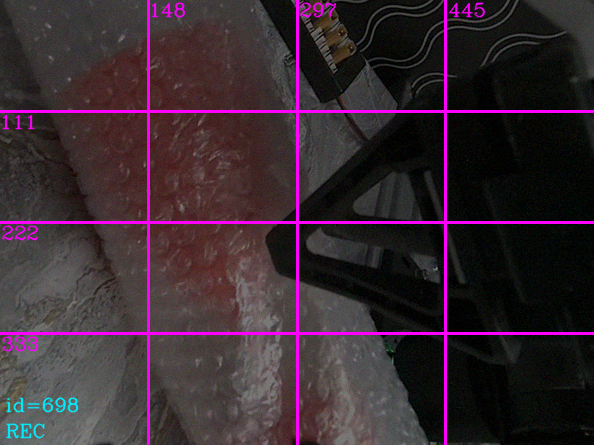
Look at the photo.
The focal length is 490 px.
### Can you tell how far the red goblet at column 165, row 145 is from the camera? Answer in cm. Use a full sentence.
The red goblet at column 165, row 145 sits 17.1 centimetres from the camera.

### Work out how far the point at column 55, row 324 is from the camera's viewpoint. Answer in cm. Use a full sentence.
The estimated depth of the point at column 55, row 324 from the camera is 18.7 centimetres.

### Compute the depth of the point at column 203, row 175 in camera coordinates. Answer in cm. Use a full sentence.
Judging by eye, the point at column 203, row 175 is 17.4 centimetres from the camera.

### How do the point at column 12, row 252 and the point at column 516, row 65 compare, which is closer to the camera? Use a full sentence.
Of the point at column 516, row 65 and the point at column 12, row 252, the one nearer the lens is the point at column 516, row 65.

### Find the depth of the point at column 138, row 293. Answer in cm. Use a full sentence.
The depth at the point at column 138, row 293 is 18.8 centimetres.

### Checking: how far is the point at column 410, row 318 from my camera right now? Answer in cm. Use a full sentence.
Measured from the camera, the point at column 410, row 318 is 16.4 centimetres away.

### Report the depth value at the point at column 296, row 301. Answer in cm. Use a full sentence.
The picture puts the point at column 296, row 301 at a depth of 18.6 centimetres.

